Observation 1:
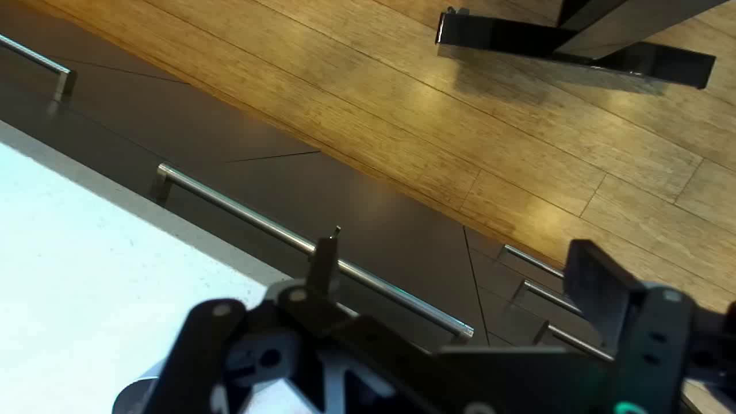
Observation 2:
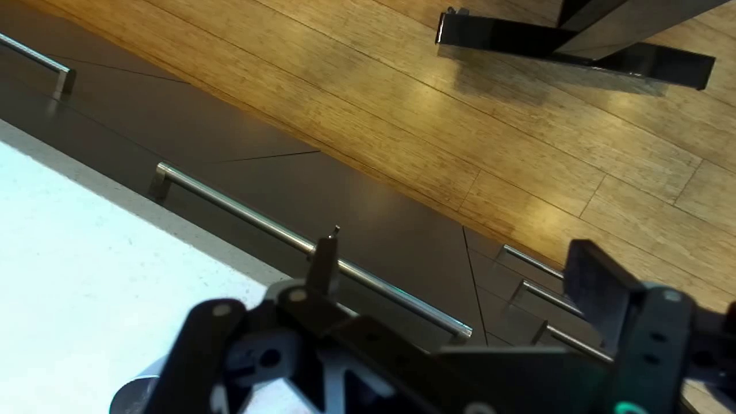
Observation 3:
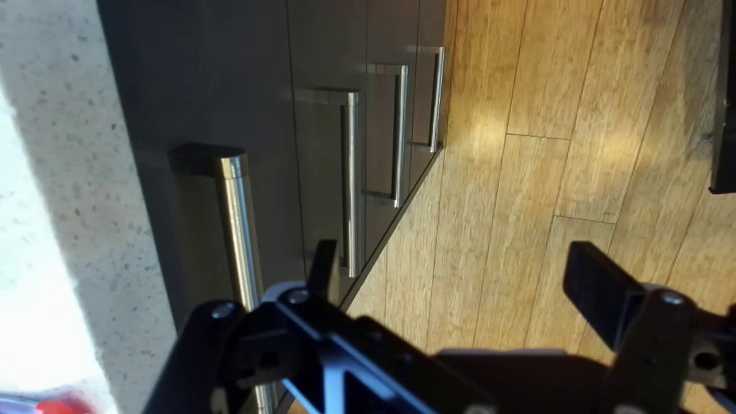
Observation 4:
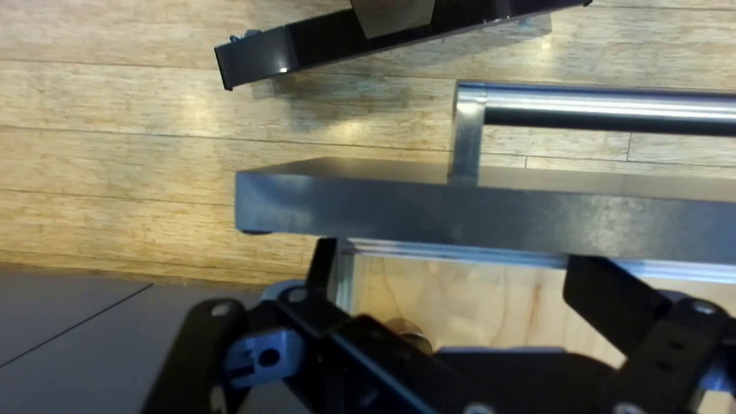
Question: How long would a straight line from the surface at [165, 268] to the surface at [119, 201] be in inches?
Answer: 6.9 inches

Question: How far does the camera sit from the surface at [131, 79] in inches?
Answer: 34.3 inches

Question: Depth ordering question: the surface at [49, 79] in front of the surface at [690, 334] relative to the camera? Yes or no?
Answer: no

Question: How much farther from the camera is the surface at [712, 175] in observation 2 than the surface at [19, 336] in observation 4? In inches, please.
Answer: 18.7 inches

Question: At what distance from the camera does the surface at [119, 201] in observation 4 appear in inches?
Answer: 35.9 inches

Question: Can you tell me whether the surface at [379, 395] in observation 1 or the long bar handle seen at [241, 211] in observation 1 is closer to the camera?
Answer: the surface at [379, 395] in observation 1

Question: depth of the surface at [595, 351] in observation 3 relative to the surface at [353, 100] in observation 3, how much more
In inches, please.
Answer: 31.5 inches

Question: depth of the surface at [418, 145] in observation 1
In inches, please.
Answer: 47.0 inches

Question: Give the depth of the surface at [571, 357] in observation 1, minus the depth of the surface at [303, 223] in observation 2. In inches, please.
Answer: -18.2 inches

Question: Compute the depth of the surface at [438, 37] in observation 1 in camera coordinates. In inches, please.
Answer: 39.7 inches

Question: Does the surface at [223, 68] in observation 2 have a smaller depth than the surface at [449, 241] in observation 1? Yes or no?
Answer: no

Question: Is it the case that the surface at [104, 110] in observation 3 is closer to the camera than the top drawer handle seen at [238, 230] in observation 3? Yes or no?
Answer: yes

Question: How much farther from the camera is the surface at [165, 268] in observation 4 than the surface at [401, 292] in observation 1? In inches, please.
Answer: 21.2 inches

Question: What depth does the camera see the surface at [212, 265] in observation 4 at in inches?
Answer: 36.0 inches

